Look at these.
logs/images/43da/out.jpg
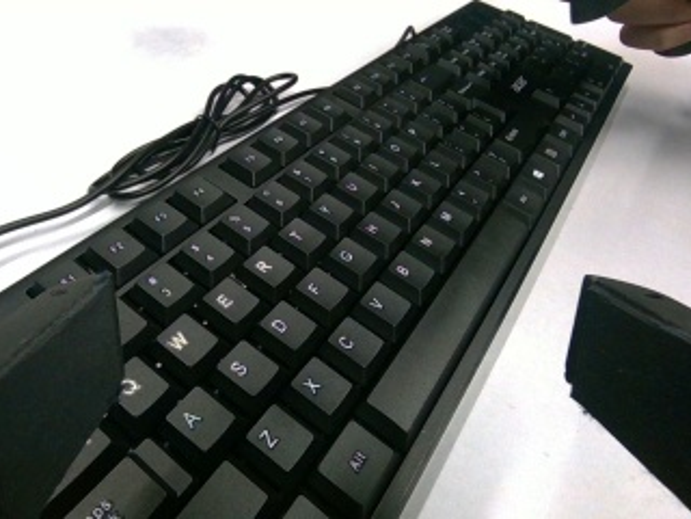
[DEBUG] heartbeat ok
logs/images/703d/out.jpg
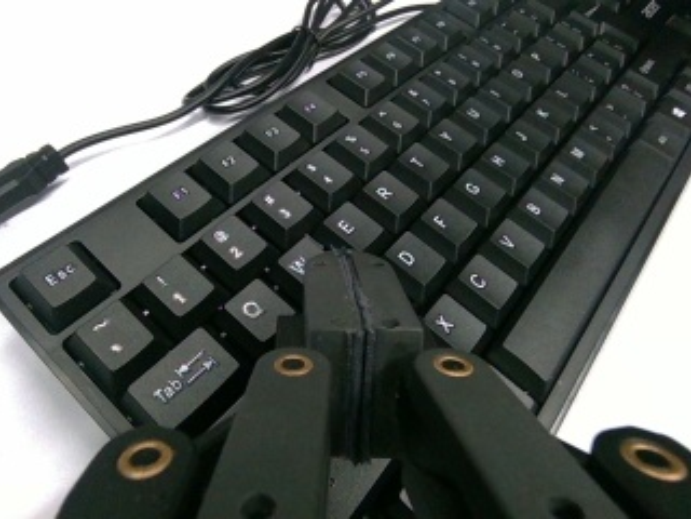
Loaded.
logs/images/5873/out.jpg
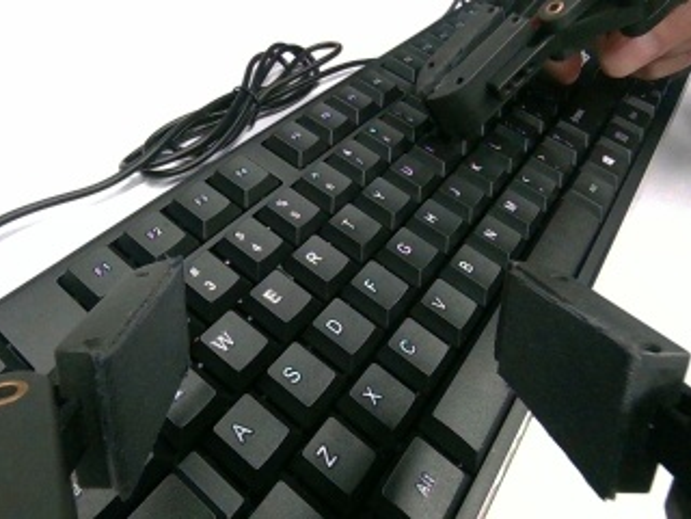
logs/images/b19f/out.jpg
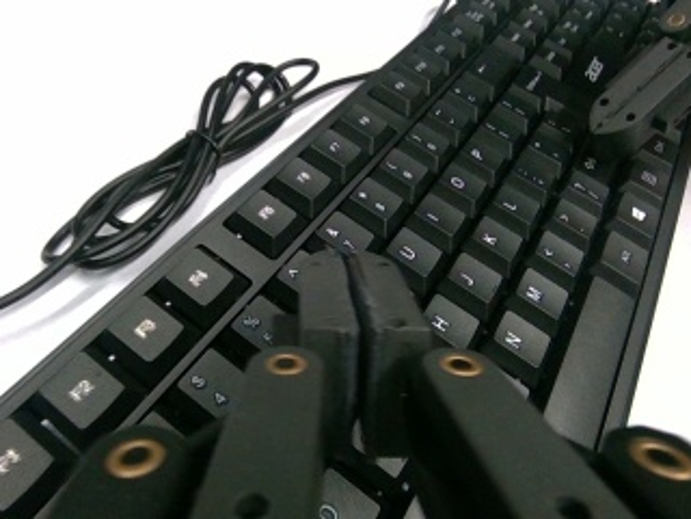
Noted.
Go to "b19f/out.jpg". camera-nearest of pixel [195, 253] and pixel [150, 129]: pixel [195, 253]
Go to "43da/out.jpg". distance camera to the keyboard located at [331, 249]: 175 mm
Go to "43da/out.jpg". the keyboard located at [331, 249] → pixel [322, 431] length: 69 mm
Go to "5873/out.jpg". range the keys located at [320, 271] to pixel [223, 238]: 31 mm
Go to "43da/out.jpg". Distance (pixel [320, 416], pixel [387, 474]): 23 mm
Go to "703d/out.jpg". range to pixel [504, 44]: 207 mm
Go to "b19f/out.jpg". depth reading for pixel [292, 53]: 223 mm
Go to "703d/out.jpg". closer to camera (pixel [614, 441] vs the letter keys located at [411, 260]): pixel [614, 441]
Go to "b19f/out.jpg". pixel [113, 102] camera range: 180 mm
